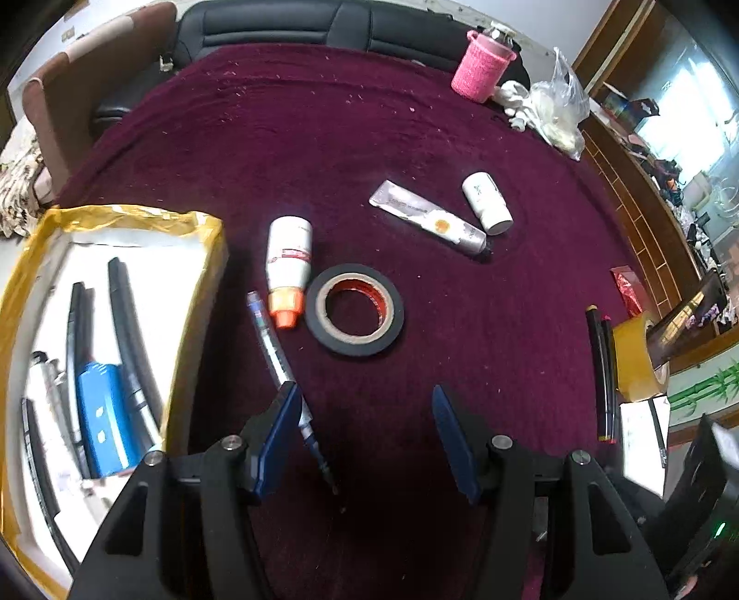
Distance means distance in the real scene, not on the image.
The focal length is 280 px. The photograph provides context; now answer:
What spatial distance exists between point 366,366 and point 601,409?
23.8 centimetres

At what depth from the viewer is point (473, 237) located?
0.702ft

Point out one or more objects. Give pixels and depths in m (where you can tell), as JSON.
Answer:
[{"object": "grey-blue pen", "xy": [287, 369], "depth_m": 0.156}, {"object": "yellow-edged white box", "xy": [83, 333]}, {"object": "orange-capped white bottle", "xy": [289, 266], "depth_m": 0.160}, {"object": "wooden cabinet", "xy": [638, 222]}, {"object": "white jar", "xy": [487, 203], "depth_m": 0.229}, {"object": "pink knitted cup", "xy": [481, 67]}]

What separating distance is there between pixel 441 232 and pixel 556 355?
15.0 centimetres

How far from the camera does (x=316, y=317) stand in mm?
160

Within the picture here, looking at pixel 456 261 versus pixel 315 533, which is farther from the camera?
pixel 456 261

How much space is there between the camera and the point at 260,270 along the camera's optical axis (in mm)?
179

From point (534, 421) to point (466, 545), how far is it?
107 mm

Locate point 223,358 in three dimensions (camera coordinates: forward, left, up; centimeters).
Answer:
(15.1, 8.5, -2.8)

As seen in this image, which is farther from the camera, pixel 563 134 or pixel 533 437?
pixel 563 134

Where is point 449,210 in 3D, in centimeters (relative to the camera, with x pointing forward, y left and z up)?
(24.5, -7.6, 9.3)

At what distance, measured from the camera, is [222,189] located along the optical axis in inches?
7.85

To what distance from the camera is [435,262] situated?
0.22 m

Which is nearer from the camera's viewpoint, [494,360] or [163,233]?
[163,233]

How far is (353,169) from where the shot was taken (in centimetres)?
23.9

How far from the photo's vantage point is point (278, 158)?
0.23m

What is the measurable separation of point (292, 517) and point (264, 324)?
11.5 cm

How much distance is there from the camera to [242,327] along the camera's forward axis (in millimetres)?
162
